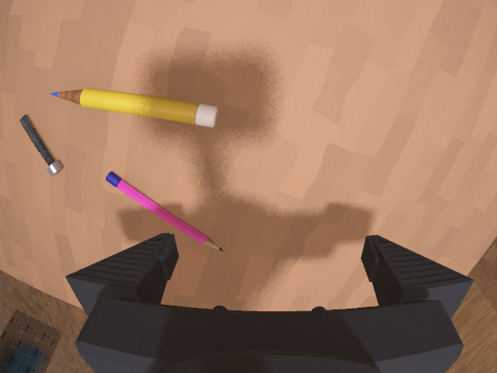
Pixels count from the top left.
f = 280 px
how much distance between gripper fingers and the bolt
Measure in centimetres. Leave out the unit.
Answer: 18.3
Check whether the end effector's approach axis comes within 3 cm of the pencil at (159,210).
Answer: no
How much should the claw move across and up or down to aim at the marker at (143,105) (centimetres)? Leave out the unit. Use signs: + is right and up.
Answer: [-7.5, +6.6]
